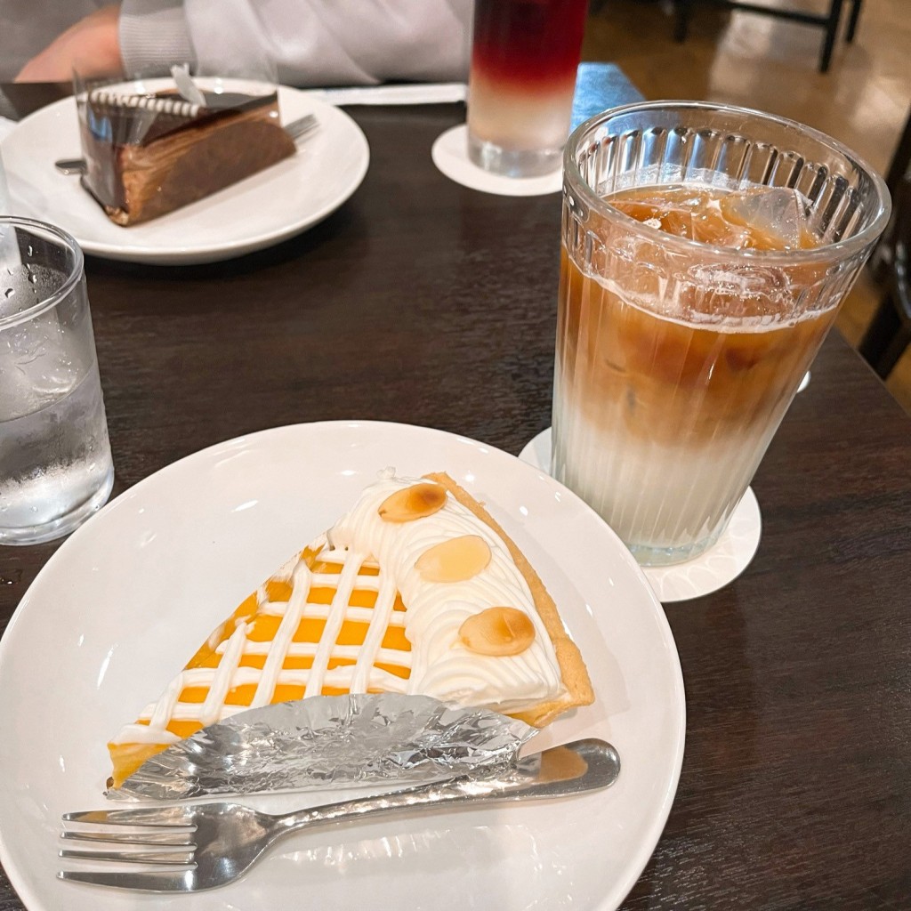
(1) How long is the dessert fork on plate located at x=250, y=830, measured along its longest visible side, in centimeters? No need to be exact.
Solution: 14
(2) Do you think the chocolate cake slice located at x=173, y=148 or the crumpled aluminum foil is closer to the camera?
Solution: crumpled aluminum foil
